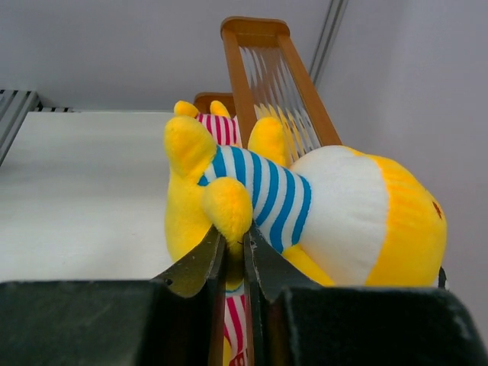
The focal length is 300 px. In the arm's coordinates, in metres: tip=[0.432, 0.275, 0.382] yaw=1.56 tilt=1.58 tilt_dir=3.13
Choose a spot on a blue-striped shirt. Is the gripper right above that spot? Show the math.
Blue-striped shirt: at (280, 192)
Going straight down, the gripper lands at: (236, 226)
Error right in the picture ≈ 0.023 m
Error up in the picture ≈ 0.019 m
Picture right, in the arm's axes = (cos(yaw), sin(yaw)) = (cos(1.56), sin(1.56)) = (0.011, 1.000)
Picture up, in the arm's axes = (-sin(yaw), cos(yaw)) = (-1.000, 0.011)
Move = error right × picture right + error up × picture up = 0.023 × (0.011, 1.000) + 0.019 × (-1.000, 0.011) = (-0.019, 0.023) m
Goal = tip + move = (0.432, 0.275) + (-0.019, 0.023) = (0.413, 0.298) m
Distance to move = √((-0.019)² + 0.023²) = 0.030 m
Lined up (within 0.02 m)? 0.030 ≥ 0.02, so no
